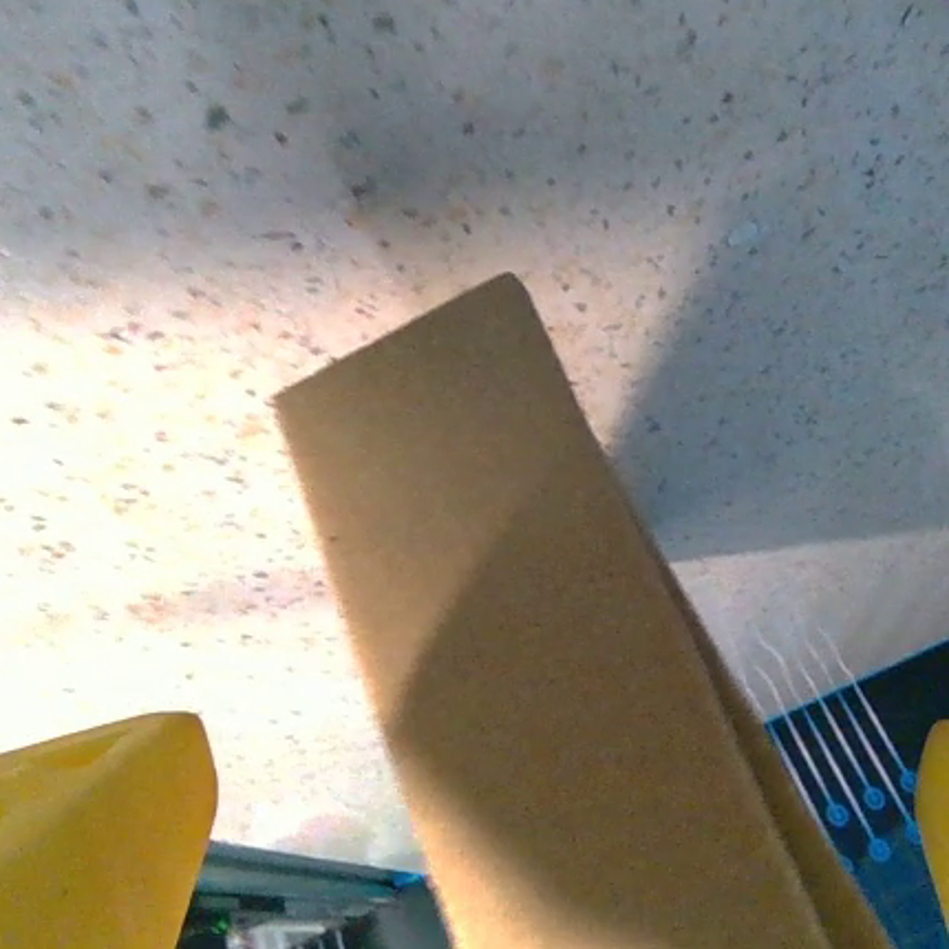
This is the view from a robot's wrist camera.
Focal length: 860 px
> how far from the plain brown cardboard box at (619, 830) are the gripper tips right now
0.010 meters
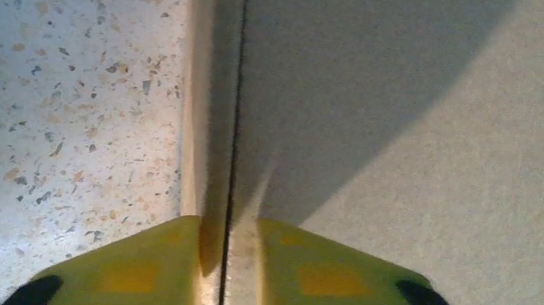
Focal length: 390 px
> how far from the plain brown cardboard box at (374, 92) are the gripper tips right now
0.052 meters
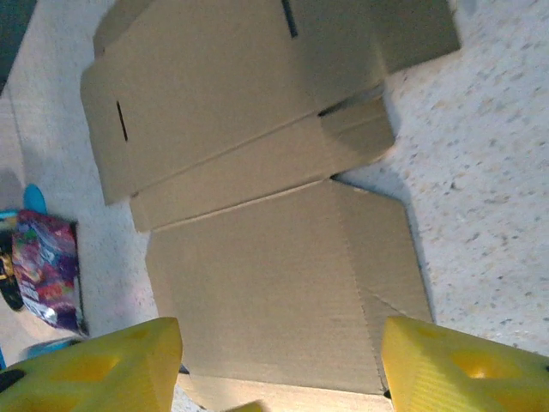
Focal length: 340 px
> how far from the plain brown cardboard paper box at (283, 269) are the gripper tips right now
0.156 meters
